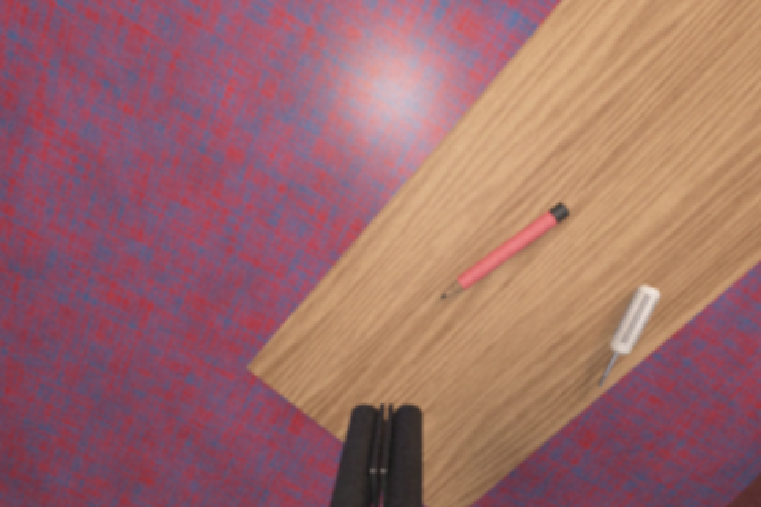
* **finger alignment to the point at (x=594, y=155):** right by 14cm, up by 5cm
* **the screwdriver left or right of hand:** right
* **the marker offset left or right of the jaws:** right by 8cm
